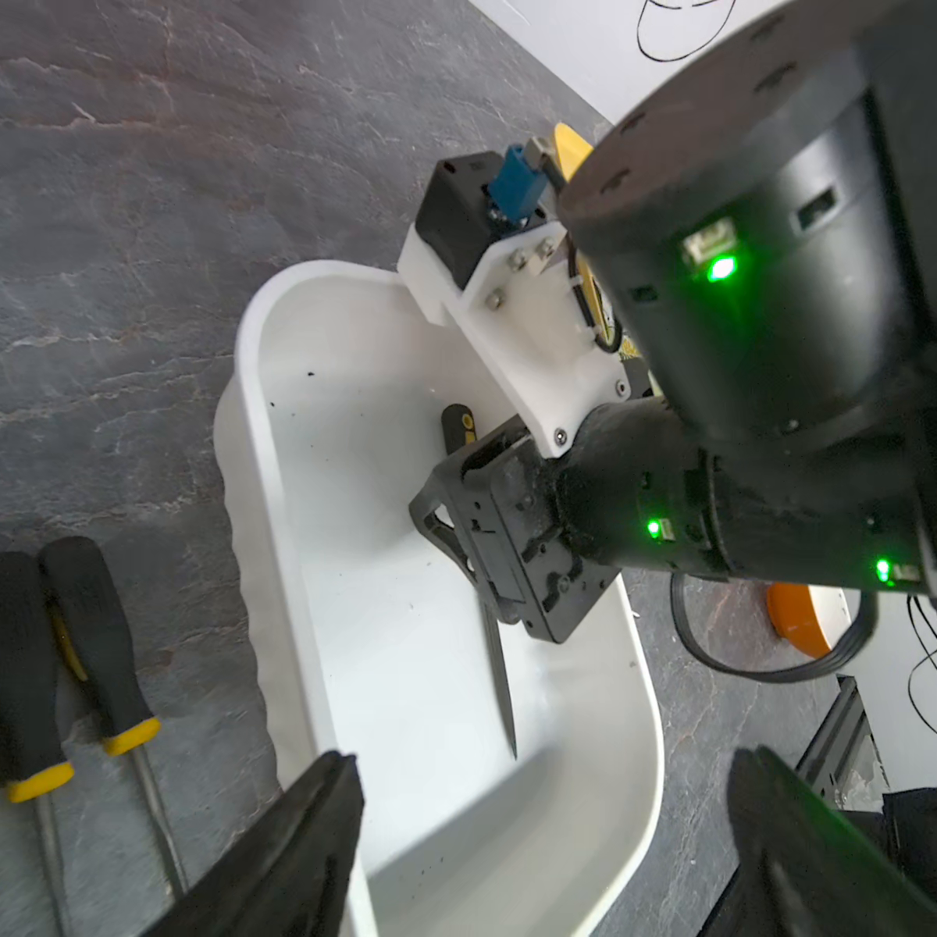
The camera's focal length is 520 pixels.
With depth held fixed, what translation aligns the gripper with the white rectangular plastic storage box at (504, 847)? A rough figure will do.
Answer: Left: 1 inch / down: 6 inches
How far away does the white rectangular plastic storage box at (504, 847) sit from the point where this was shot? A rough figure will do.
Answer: About 9 inches
